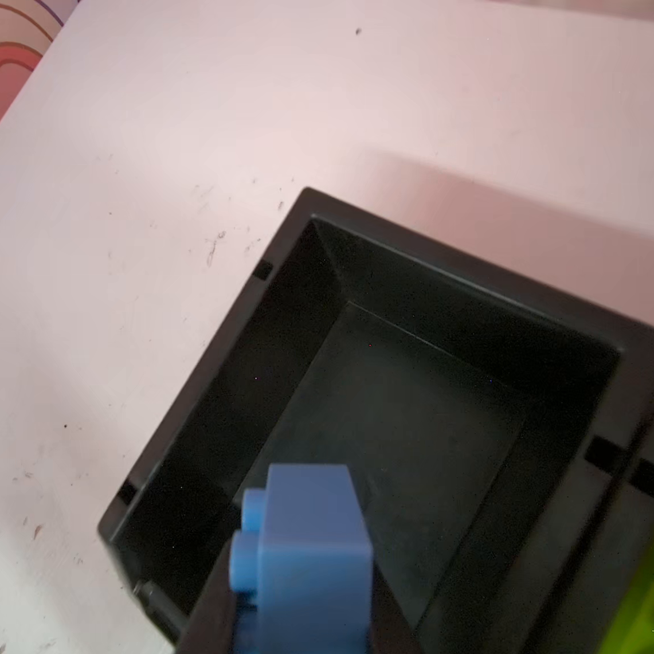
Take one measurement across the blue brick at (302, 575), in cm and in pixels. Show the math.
Physical span ≈ 2.7 cm
Opposite edges: (229, 575), (373, 575)
Span in pixels = 373 - 229 = 144 px
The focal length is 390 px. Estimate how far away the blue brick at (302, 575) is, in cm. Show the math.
Distance from the camera = focal length * physical span / span in pixels = 390 * 2.7 / 144 = 7.3 cm
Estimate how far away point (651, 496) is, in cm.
9.1
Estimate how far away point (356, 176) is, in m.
0.233
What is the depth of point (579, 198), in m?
0.189
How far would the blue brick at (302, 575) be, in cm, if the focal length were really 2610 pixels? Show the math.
Distance from the camera = focal length * physical span / span in pixels = 2610 * 2.7 / 144 = 48.9 cm
